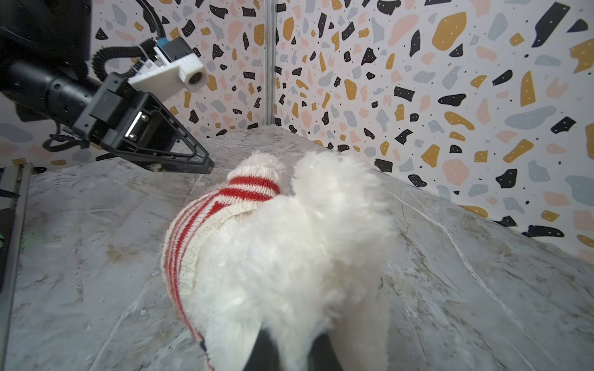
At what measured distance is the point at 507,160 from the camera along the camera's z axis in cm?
44.2

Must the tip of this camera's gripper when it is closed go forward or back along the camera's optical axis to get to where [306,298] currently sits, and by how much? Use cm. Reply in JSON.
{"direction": "back", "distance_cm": 2.9}

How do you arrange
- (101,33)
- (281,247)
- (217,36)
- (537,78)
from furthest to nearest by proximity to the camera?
(217,36) → (101,33) → (537,78) → (281,247)

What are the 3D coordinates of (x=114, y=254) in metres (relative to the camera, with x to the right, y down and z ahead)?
(-0.269, 0.102, 0.316)

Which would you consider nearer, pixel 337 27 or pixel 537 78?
pixel 537 78

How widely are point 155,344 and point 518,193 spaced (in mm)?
682

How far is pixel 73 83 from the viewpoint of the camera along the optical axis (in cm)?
20.8

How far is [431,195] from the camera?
52.1 centimetres

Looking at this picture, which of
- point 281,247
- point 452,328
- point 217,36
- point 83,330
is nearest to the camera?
point 281,247

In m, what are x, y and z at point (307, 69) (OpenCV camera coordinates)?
(0.055, -0.376, 0.736)

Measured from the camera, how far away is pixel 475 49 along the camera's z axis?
16.98 inches

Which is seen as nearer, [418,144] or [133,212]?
[133,212]

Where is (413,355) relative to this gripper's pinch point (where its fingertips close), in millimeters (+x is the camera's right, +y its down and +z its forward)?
(138, 132, 141)

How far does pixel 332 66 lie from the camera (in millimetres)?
666

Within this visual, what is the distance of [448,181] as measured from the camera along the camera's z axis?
0.530 m

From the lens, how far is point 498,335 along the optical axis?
26.1 centimetres

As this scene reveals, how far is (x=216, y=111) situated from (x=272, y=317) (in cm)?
81.6

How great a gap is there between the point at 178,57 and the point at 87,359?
31.6 cm

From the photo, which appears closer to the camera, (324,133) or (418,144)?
(418,144)

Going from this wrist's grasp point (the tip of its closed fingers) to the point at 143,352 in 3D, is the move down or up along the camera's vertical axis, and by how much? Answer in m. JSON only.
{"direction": "down", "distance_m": 0.118}

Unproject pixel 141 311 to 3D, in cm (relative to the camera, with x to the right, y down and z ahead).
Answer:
(-18.3, 14.6, 25.4)

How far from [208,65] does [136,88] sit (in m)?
0.570

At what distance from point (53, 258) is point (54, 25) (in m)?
0.295

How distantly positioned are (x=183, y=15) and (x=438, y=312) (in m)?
0.872

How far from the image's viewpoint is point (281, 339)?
67 mm

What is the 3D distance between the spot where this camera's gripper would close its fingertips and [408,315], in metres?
0.260

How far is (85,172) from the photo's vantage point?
496 millimetres
